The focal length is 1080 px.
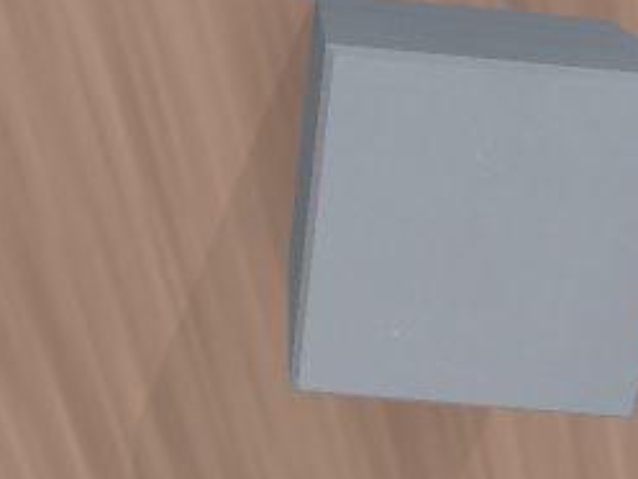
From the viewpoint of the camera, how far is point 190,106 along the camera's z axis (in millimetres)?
162

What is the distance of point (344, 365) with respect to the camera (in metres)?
0.13

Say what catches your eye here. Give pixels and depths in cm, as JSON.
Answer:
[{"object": "block", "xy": [485, 206], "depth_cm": 12.4}]

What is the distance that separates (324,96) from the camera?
0.12 m

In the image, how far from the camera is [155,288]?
0.17m
